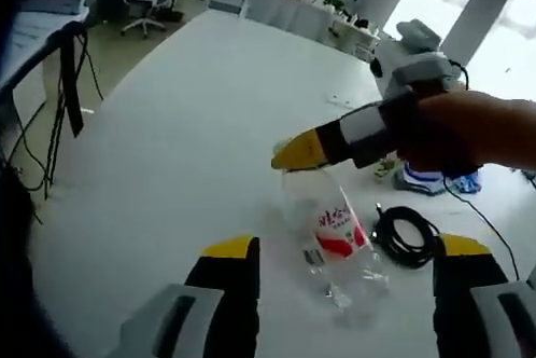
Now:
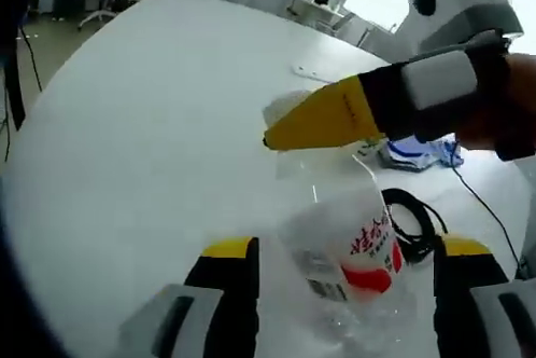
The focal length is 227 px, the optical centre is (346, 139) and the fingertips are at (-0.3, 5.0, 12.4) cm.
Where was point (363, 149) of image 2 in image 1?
[379, 171]
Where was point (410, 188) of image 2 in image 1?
[417, 207]
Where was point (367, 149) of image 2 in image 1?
[383, 171]
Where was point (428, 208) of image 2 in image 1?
[432, 226]
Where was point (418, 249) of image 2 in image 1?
[418, 258]
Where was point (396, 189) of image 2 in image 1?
[403, 207]
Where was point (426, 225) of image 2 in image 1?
[429, 239]
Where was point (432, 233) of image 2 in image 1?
[430, 245]
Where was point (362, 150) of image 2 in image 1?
[378, 172]
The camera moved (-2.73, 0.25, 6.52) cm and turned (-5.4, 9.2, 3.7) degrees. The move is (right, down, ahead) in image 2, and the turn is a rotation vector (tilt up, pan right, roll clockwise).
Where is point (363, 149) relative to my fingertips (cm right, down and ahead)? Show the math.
Match in image 1: (379, 171)
Lens distortion: small
Corrected for the turn = (379, 171) rotated by (5.4, -9.2, -3.7) degrees = (343, 148)
Disparity in x = 343 - 363 = -20 px
Pixels from centre = 343 - 346 = -3 px
Depth = (focal length * move right - pixels from centre * move ahead) / disparity = (227 * (-2.73) - (-3) * 6.52) / (-20) = (-619.71 - (-19.56)) / (-20) = -600.15 / (-20) = 30.0 cm
Right of the camera = (x - centre x) * depth / focal length = (363 - 346) * 30.0 / 227 = 2.2 cm
Down from the camera = (y - centre y) * depth / focal length = (149 - 139) * 30.0 / 227 = 1.3 cm
Offset = (right, down, depth) - fingertips = (2.2, 1.3, 30.0) - (-0.3, 5.0, 12.4) = (2.5, -3.7, 17.6) cm
Between the fingers? no
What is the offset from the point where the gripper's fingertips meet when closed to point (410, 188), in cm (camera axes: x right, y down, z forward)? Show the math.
Match in image 1: (417, 207)
Lens distortion: too large to triangulate
Estimated depth ≈ 34.1 cm
Right of the camera ≈ 10.1 cm
Down from the camera ≈ 7.7 cm
Offset = (right, down, depth) - fingertips = (10.1, 7.7, 34.1) - (-0.3, 5.0, 12.4) = (10.4, 2.7, 21.7) cm
Between the fingers? no
